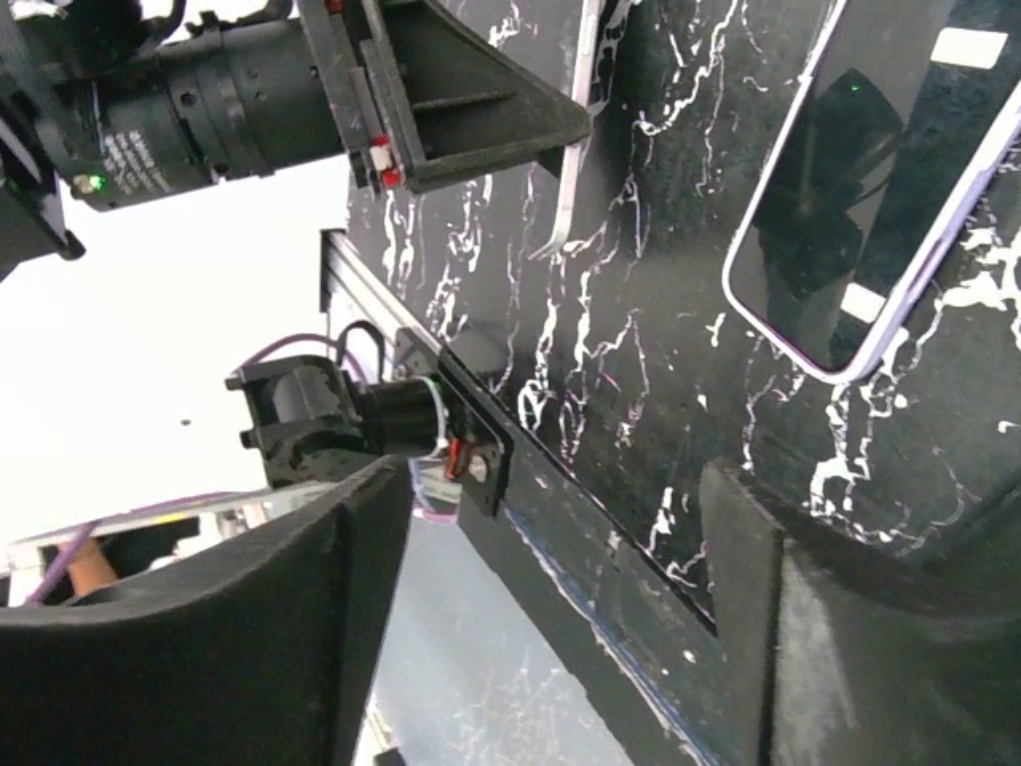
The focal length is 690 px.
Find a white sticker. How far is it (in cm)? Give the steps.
Pixel: (967, 47)
Edge pixels: (935, 44), (1000, 51)
Size in pixels = √((1000 − 935)² + (51 − 44)²) = 65 px
Physical size ≈ 1.9 cm
Depth = focal length × physical size / size in pixels = 690 × 1.9 / 65 = 20.2 cm
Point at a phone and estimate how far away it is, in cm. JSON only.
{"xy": [929, 75], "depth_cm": 21.2}
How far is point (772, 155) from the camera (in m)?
0.262
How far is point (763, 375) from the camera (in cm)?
29.3
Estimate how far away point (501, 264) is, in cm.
46.1
